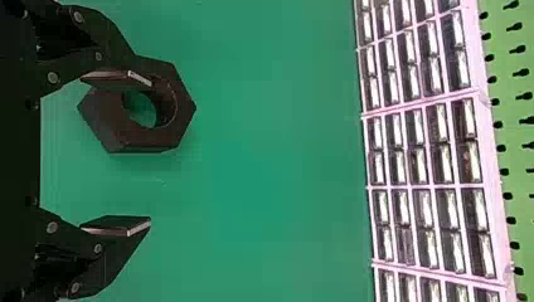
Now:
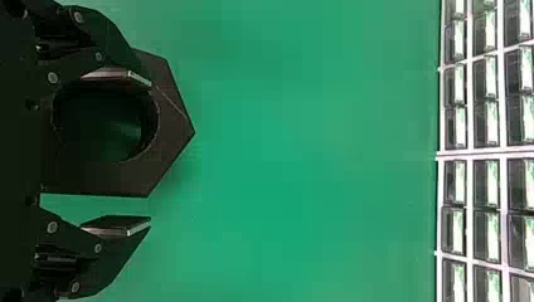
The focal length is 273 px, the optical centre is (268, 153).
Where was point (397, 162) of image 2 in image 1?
[331, 123]
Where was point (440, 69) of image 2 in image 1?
[357, 50]
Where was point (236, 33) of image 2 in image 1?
[205, 39]
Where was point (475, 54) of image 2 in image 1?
[379, 37]
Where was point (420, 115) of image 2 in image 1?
[345, 86]
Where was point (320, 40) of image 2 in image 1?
[264, 38]
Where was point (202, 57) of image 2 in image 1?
[185, 59]
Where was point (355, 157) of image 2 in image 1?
[300, 121]
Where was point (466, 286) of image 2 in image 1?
[389, 205]
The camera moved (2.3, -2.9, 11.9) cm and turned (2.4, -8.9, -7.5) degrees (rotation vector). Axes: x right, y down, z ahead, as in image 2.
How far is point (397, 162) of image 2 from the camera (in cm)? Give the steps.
Match in image 1: (331, 123)
Lens distortion: small
With the camera's turn undone = (331, 123) rotated by (-2.4, 8.9, 7.5) degrees = (380, 145)
Parallax in x = 380 - 397 = -17 px
Pixels from centre = 380 - 268 = 112 px
Depth = (focal length * move right - pixels from centre * move ahead) / parallax = (273 * 2.3 - 112 * 11.9) / (-17) = (627.9 - 1332.8) / (-17) = -704.9 / (-17) = 41.5 cm
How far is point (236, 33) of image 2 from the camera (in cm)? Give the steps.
Match in image 1: (205, 39)
Lens distortion: small
With the camera's turn undone = (205, 39) rotated by (-2.4, 8.9, 7.5) degrees = (263, 50)
Parallax in x = 263 - 236 = 27 px
Pixels from centre = 263 - 268 = -5 px
Depth = (focal length * move right - pixels from centre * move ahead) / parallax = (273 * 2.3 - (-5) * 11.9) / 27 = (627.9 - (-59.5)) / 27 = 687.4 / 27 = 25.5 cm
